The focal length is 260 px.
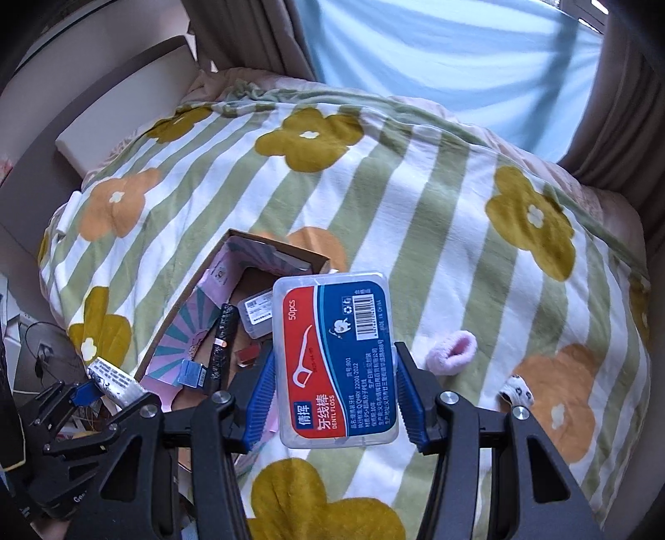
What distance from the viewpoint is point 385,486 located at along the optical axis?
10.28 inches

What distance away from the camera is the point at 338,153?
49.9cm

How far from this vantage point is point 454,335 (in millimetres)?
325

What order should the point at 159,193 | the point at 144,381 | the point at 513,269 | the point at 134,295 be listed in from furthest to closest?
1. the point at 159,193
2. the point at 134,295
3. the point at 513,269
4. the point at 144,381

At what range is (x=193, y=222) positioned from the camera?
18.52 inches

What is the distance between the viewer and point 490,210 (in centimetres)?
42.5

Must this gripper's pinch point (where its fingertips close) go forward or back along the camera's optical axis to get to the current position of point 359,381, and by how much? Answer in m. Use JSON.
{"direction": "back", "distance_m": 0.033}

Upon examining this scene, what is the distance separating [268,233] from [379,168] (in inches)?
9.93

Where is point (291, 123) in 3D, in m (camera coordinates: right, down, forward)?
(-0.112, -0.440, 0.592)

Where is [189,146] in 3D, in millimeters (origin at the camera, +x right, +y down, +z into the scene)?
(-433, -412, 597)

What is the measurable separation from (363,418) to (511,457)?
6.1cm

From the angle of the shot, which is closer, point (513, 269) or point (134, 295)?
point (513, 269)

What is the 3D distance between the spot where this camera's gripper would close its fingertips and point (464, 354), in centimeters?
26.4

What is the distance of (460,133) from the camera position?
494 mm

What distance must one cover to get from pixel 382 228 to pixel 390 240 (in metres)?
0.029

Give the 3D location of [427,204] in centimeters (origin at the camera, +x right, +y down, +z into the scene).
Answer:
(17.2, -14.3, 42.6)

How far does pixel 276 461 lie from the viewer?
10.99 inches

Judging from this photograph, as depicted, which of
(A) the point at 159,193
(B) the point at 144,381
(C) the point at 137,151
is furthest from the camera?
(C) the point at 137,151

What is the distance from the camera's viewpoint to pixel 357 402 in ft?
0.309

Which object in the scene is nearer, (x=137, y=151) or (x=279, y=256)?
(x=279, y=256)

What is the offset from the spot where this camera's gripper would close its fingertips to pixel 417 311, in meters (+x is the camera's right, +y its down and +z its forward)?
(0.133, 0.008, 0.258)

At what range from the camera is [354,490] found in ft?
0.843

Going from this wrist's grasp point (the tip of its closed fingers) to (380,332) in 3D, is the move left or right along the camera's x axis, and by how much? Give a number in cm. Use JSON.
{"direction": "right", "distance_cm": 1.8}

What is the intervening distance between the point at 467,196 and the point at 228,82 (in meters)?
0.995

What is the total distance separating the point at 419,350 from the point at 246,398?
0.334 m

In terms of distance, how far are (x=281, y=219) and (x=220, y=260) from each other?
0.518 feet

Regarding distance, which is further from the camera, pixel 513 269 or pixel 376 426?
pixel 513 269
